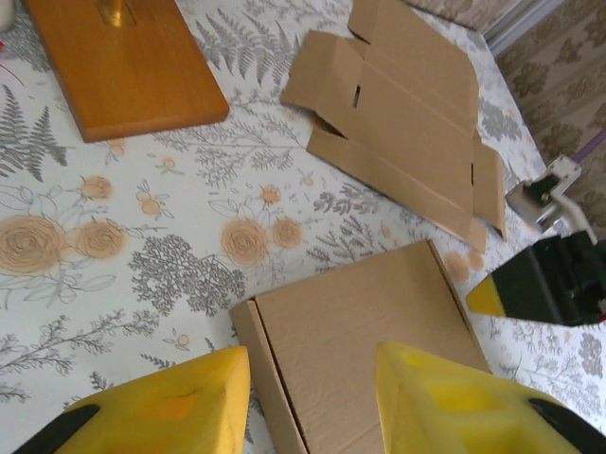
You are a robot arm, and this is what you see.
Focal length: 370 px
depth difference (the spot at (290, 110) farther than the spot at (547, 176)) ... 82 millimeters
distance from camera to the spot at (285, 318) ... 256 millimeters
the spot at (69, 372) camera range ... 219 millimeters
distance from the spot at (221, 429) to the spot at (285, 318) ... 189 millimeters
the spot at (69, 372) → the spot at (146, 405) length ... 194 millimeters
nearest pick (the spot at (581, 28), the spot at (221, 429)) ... The spot at (221, 429)
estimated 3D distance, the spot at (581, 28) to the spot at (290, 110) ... 615 millimeters
